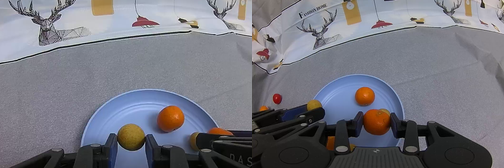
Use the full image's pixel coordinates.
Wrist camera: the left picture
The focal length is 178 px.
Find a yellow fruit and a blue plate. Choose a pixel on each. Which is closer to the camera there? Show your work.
Yellow fruit: pixel (131, 137), depth: about 14.7 cm
Blue plate: pixel (98, 117), depth: about 23.6 cm
Compare the depths: 14.7 < 23.6
Closer: yellow fruit
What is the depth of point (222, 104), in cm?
31.3
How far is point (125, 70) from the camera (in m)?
0.330
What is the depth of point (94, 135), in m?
0.224
